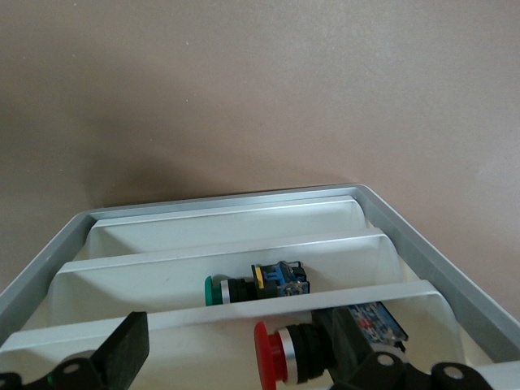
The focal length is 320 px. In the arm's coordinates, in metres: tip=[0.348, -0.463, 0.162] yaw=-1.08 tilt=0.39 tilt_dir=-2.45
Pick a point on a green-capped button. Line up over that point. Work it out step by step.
Green-capped button: pixel (231, 289)
Where the gripper would land: (237, 185)
Gap right in the image ≈ -0.007 m
Gap up in the image ≈ -0.029 m
Image right, in the arm's axes = (cos(yaw), sin(yaw)) = (cos(-1.08), sin(-1.08)) = (0.471, -0.882)
Image up, in the arm's axes = (-sin(yaw), cos(yaw)) = (0.882, 0.471)
Move = gap right · image right + gap up · image up = -0.007 · (0.471, -0.882) + (-0.029) · (0.882, 0.471) = (-0.029, -0.007) m
Goal = tip + move = (0.348, -0.463) + (-0.029, -0.007) = (0.319, -0.470) m
Length of the move = √((-0.029)² + (-0.007)²) = 0.030 m
Already lined up (within 0.02 m)? 0.030 ≥ 0.02, so no
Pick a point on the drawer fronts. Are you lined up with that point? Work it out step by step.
Drawer fronts: pixel (243, 309)
Where the gripper would land: (237, 185)
Gap right in the image ≈ 0.001 m
Gap up in the image ≈ -0.009 m
Image right, in the arm's axes = (cos(yaw), sin(yaw)) = (cos(-1.08), sin(-1.08)) = (0.471, -0.882)
Image up, in the arm's axes = (-sin(yaw), cos(yaw)) = (0.882, 0.471)
Move = gap right · image right + gap up · image up = 0.001 · (0.471, -0.882) + (-0.009) · (0.882, 0.471) = (-0.007, -0.005) m
Goal = tip + move = (0.348, -0.463) + (-0.007, -0.005) = (0.341, -0.468) m
Length of the move = √((-0.007)² + (-0.005)²) = 0.009 m
Lined up (within 0.02 m)? 0.009 < 0.02, so yes
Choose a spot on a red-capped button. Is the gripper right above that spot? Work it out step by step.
Red-capped button: pixel (281, 353)
Where the gripper would land: (237, 185)
Gap right in the image ≈ 0.019 m
Gap up in the image ≈ -0.016 m
Image right, in the arm's axes = (cos(yaw), sin(yaw)) = (cos(-1.08), sin(-1.08)) = (0.471, -0.882)
Image up, in the arm's axes = (-sin(yaw), cos(yaw)) = (0.882, 0.471)
Move = gap right · image right + gap up · image up = 0.019 · (0.471, -0.882) + (-0.016) · (0.882, 0.471) = (-0.005, -0.024) m
Goal = tip + move = (0.348, -0.463) + (-0.005, -0.024) = (0.343, -0.487) m
Length of the move = √((-0.005)² + (-0.024)²) = 0.025 m
Lined up (within 0.02 m)? 0.025 ≥ 0.02, so no
